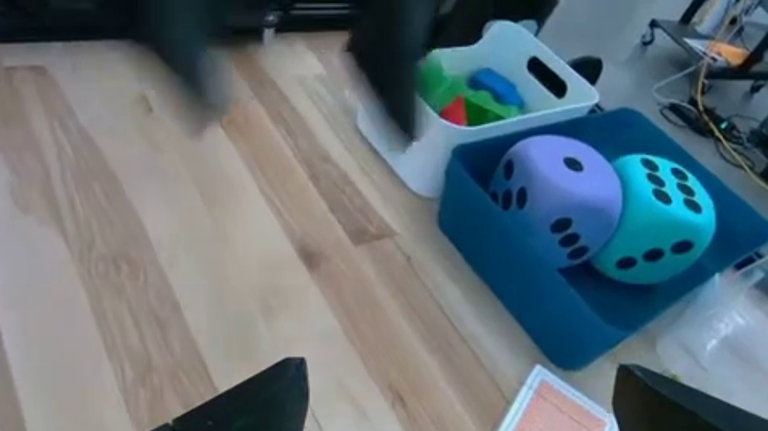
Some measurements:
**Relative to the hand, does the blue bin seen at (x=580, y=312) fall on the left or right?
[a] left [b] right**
b

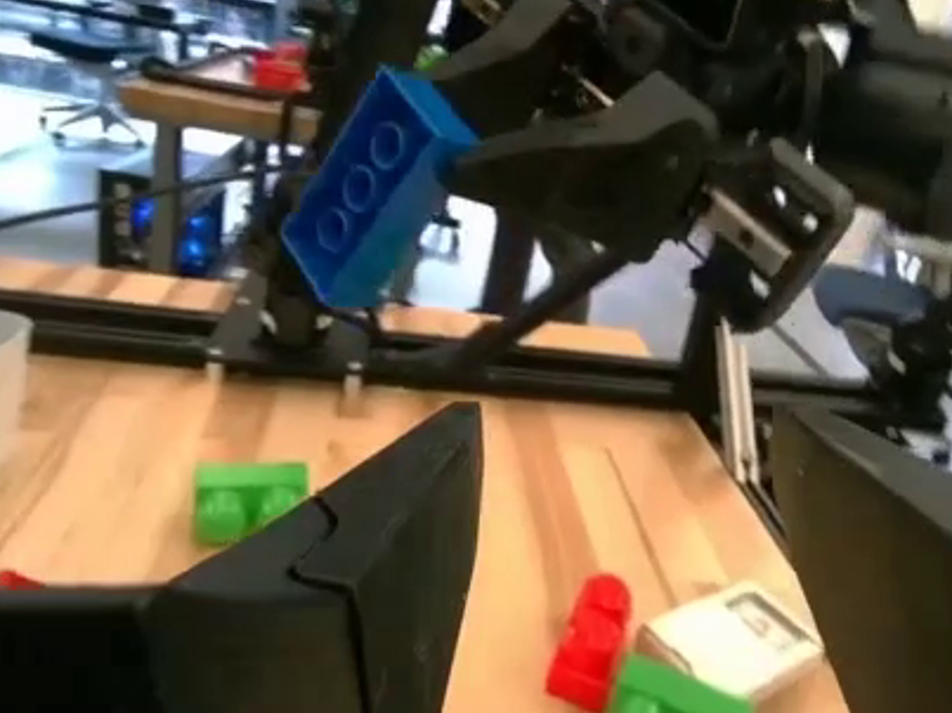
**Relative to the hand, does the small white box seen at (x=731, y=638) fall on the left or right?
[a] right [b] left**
a

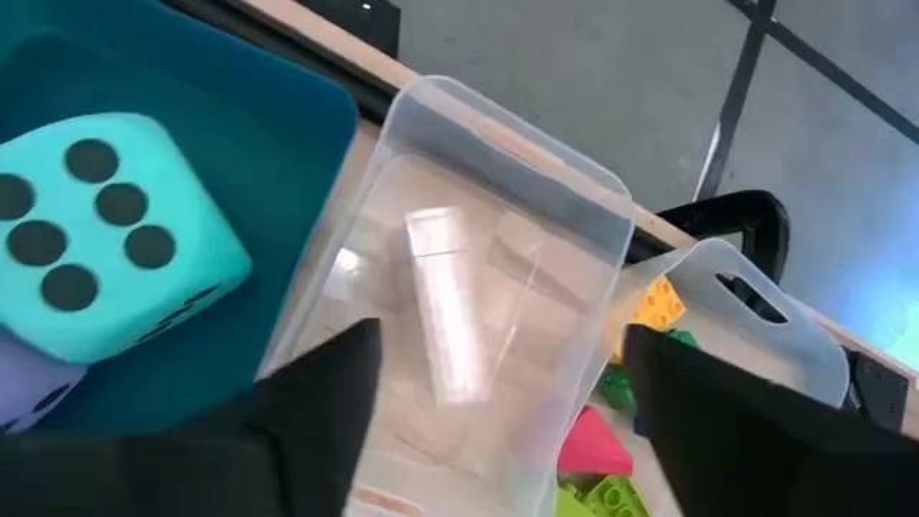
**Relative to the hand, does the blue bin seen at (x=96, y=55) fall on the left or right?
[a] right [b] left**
b

